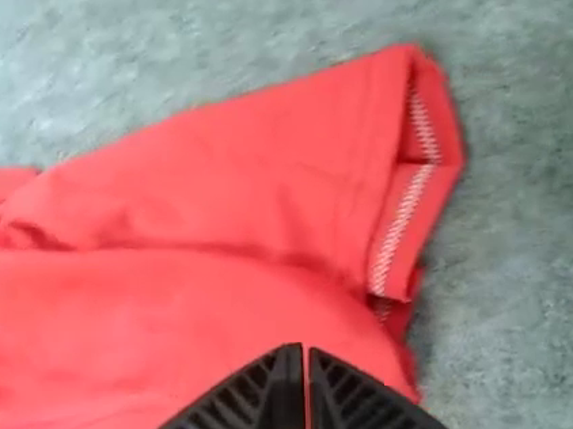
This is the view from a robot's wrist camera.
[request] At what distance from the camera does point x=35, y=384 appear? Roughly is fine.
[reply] 28 cm
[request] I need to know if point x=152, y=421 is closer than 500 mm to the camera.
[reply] yes
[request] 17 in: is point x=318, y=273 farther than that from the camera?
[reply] no
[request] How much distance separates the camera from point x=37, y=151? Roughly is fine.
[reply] 30 cm
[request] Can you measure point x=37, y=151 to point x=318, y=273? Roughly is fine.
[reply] 15 cm
